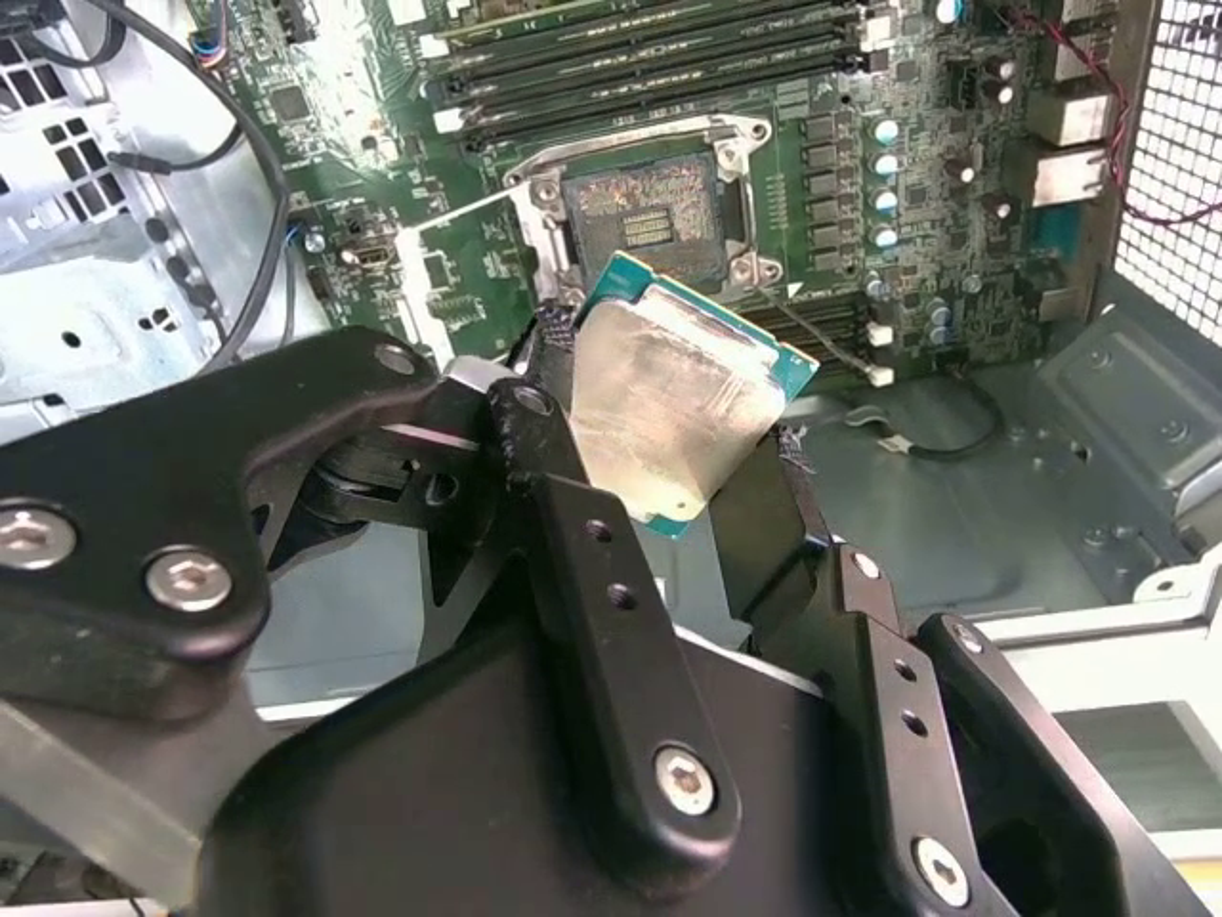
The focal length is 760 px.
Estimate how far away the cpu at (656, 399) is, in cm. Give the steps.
Actual span ≈ 3.9 cm
Opposite edges: (574, 351), (747, 452)
Apparent span = √((747 - 574)² + (452 - 351)²) = 200 px
Depth = focal length × actual span / apparent span = 760 × 3.9 / 200 = 14.8 cm
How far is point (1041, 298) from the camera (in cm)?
29.1
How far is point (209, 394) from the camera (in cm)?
8.1
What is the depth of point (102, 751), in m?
0.055
